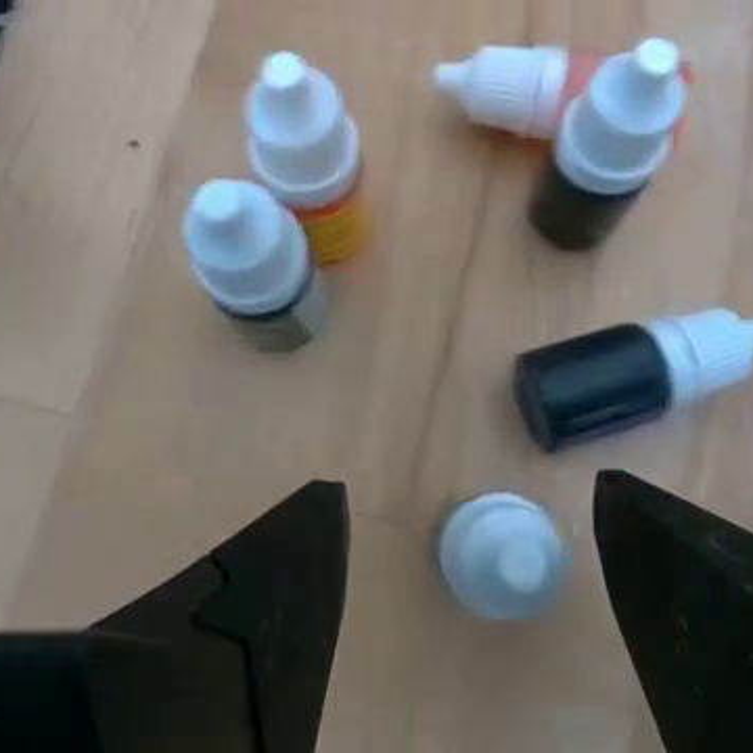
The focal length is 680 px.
The side of the image the dropper bottle at (611, 143) must move toward to reach the tiny white-capped bottle at (306, 164) is the left.
If the white ribbed cap at (714, 344) were picked up and set down at the tiny white-capped bottle at (306, 164), it would have traveled across the image to the left.
Vertical direction in the photo, the white ribbed cap at (714, 344) to the tiny white-capped bottle at (306, 164): up.
Toward the white ribbed cap at (714, 344), the dropper bottle at (611, 143) must move in the image in this vertical direction: down.
